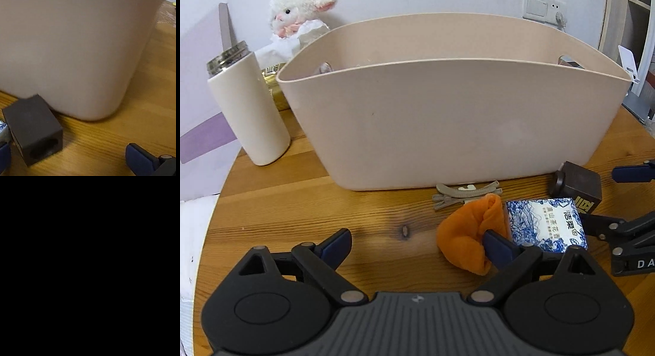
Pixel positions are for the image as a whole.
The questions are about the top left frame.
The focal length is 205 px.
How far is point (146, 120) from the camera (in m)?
0.191
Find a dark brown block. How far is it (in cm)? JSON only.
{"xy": [34, 127], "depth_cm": 14.0}
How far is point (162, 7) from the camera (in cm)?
42.6
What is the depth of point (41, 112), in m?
0.150
